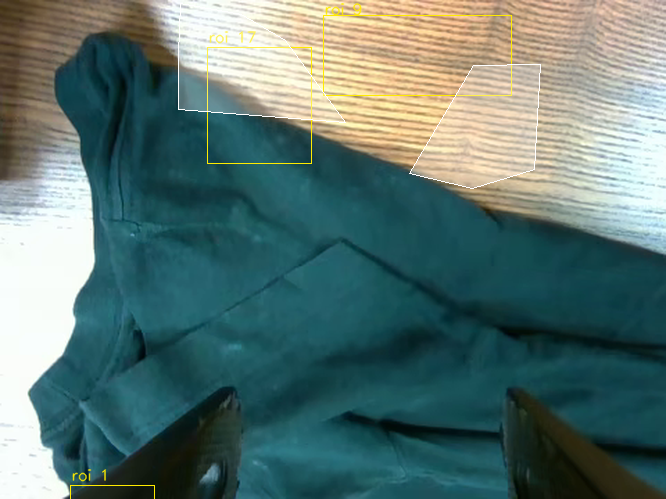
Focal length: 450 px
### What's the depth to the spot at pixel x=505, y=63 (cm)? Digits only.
16.4

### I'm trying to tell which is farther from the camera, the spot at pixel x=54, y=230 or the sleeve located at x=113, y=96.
spot at pixel x=54, y=230

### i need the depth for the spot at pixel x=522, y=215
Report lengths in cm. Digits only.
18.5

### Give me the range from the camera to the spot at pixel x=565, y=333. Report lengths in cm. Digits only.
20.5

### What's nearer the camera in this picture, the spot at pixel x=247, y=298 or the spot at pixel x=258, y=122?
spot at pixel x=258, y=122

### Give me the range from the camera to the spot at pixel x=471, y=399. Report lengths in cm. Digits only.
21.3

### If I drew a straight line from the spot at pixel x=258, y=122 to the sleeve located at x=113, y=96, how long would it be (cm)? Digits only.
4.9

